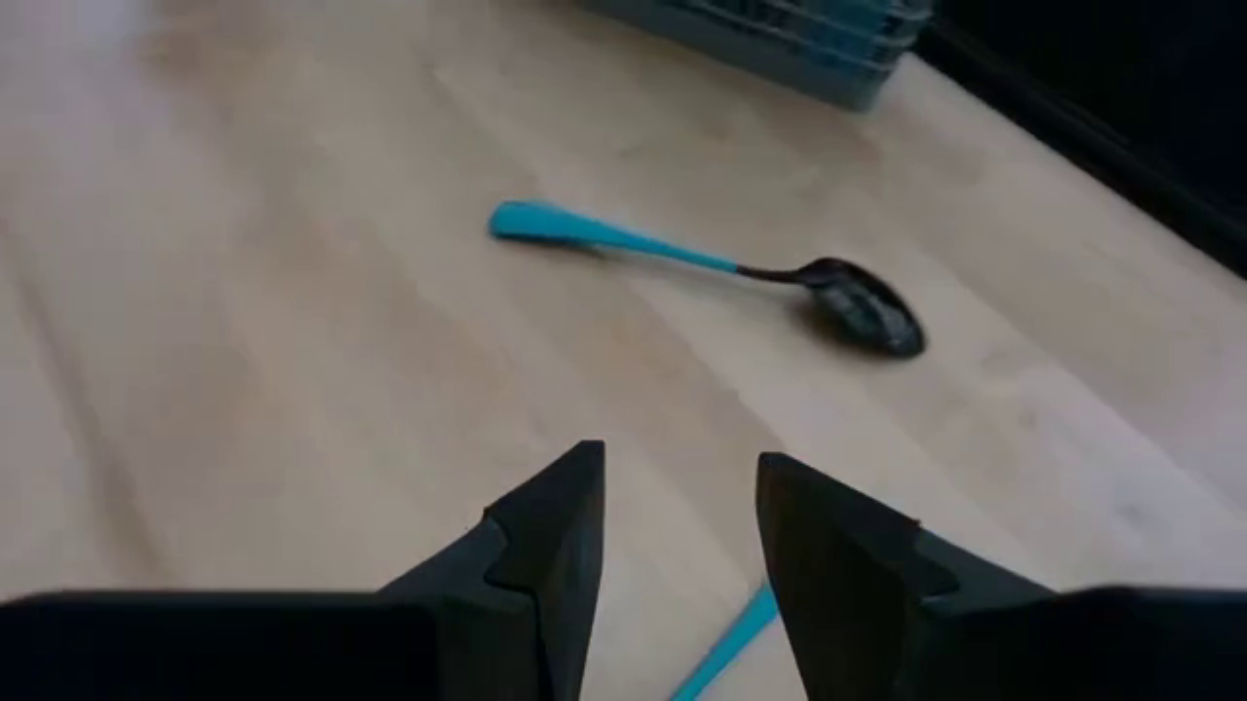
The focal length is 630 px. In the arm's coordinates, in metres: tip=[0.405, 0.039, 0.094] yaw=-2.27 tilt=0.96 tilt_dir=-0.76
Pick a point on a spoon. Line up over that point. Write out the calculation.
Spoon: pixel (871, 320)
Where the gripper would land: (630, 604)
Error right in the picture ≈ 0.102 m
Error up in the picture ≈ 0.117 m
Picture right, in the arm's axes = (cos(yaw), sin(yaw)) = (cos(-2.27), sin(-2.27)) = (-0.644, -0.765)
Picture up, in the arm's axes = (-sin(yaw), cos(yaw)) = (0.765, -0.644)
Move = error right * picture right + error up * picture up = 0.102 * (-0.644, -0.765) + 0.117 * (0.765, -0.644) = (0.024, -0.153) m
Target = tip + move = (0.405, 0.039) + (0.024, -0.153) = (0.429, -0.114) m
Length of the move = sqrt(0.024^2 + (-0.153)^2) = 0.155 m
Lined up before moving (within 0.02 m)? 0.155 >= 0.02, so no
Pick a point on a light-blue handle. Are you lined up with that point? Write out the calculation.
Light-blue handle: pixel (527, 221)
Where the gripper would land: (630, 604)
Error right in the picture ≈ -0.046 m
Error up in the picture ≈ 0.154 m
Picture right, in the arm's axes = (cos(yaw), sin(yaw)) = (cos(-2.27), sin(-2.27)) = (-0.644, -0.765)
Picture up, in the arm's axes = (-sin(yaw), cos(yaw)) = (0.765, -0.644)
Move = error right * picture right + error up * picture up = -0.046 * (-0.644, -0.765) + 0.154 * (0.765, -0.644) = (0.147, -0.064) m
Target = tip + move = (0.405, 0.039) + (0.147, -0.064) = (0.552, -0.025) m
Length of the move = sqrt(0.147^2 + (-0.064)^2) = 0.160 m
Lined up (within 0.02 m)? 0.160 >= 0.02, so no
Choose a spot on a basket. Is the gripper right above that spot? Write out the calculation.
Basket: pixel (825, 45)
Where the gripper would land: (630, 604)
Error right in the picture ≈ 0.107 m
Error up in the picture ≈ 0.297 m
Picture right, in the arm's axes = (cos(yaw), sin(yaw)) = (cos(-2.27), sin(-2.27)) = (-0.644, -0.765)
Picture up, in the arm's axes = (-sin(yaw), cos(yaw)) = (0.765, -0.644)
Move = error right * picture right + error up * picture up = 0.107 * (-0.644, -0.765) + 0.297 * (0.765, -0.644) = (0.158, -0.273) m
Target = tip + move = (0.405, 0.039) + (0.158, -0.273) = (0.563, -0.234) m
Length of the move = sqrt(0.158^2 + (-0.273)^2) = 0.315 m
Lined up (within 0.02 m)? 0.315 >= 0.02, so no
